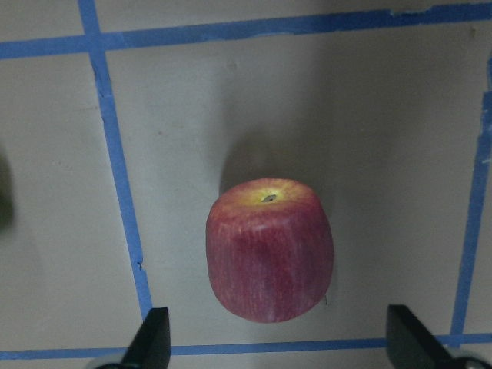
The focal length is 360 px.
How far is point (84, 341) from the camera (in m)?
0.29
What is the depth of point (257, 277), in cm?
18.4
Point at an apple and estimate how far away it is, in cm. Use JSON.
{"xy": [270, 242], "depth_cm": 18.1}
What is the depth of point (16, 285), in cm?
27.4
